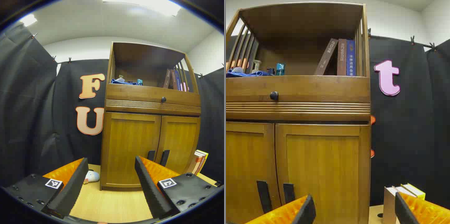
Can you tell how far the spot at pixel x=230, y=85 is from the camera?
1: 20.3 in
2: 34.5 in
1
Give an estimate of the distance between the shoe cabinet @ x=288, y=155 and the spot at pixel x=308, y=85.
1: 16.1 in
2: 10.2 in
2
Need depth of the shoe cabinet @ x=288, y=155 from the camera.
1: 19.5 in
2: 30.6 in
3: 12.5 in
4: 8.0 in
1
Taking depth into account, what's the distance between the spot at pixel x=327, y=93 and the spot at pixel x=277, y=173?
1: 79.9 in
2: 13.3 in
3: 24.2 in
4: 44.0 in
2
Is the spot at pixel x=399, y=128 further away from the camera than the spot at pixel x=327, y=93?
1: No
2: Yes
2
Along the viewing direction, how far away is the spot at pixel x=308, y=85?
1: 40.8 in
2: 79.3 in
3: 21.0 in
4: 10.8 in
3
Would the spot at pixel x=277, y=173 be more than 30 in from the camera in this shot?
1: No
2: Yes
1
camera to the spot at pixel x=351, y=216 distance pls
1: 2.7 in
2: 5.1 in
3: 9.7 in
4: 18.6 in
4
